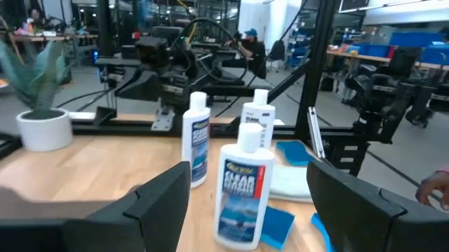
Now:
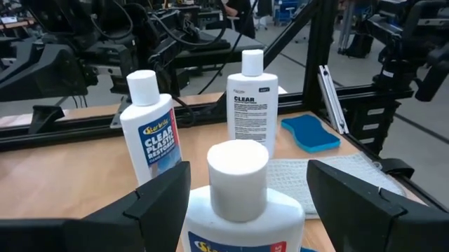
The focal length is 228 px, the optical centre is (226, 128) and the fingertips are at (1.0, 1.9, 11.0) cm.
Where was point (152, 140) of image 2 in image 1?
[197, 131]
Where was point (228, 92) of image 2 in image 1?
[242, 113]
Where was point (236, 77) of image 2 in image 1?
[249, 104]
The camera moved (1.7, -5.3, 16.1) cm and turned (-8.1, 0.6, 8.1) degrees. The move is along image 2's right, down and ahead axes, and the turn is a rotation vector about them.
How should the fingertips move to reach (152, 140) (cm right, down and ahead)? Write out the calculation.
In image 1: (197, 131)
Lens distortion: small
With the camera's turn undone = (197, 131) rotated by (8.1, -0.6, -8.1) degrees = (193, 103)
Shift in x = 193 - 152 = 41 px
Pixels from centre = 193 - 226 = -33 px
Depth = (focal length * move right - pixels from centre * move ahead) / shift = (228 * 1.7 - (-33) * 16.1) / 41 = (387.6 - (-531.3)) / 41 = 918.9 / 41 = 22.4 cm
Right of the camera = (x - centre x) * depth / focal length = (152 - 226) * 22.4 / 228 = -7.3 cm
Down from the camera = (y - centre y) * depth / focal length = (140 - 128) * 22.4 / 228 = 1.2 cm
Offset = (right, down, depth) - fingertips = (-7.3, 1.2, 22.4) - (1.0, 1.9, 11.0) = (-8.3, -0.7, 11.4) cm
Between the fingers? no
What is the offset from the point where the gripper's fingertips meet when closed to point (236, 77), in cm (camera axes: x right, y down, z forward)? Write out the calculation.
In image 1: (249, 104)
Lens distortion: small
With the camera's turn undone = (249, 104) rotated by (8.1, -0.6, -8.1) degrees = (241, 68)
Shift in y = 68 - 77 = -9 px, too small to triangulate
Depth by eye ~ 29.2 cm
Right of the camera = (x - centre x) * depth / focal length = (236 - 226) * 29.2 / 228 = 1.3 cm
Down from the camera = (y - centre y) * depth / focal length = (77 - 128) * 29.2 / 228 = -6.5 cm
Offset = (right, down, depth) - fingertips = (1.3, -6.5, 29.2) - (1.0, 1.9, 11.0) = (0.3, -8.4, 18.2) cm
Between the fingers? no
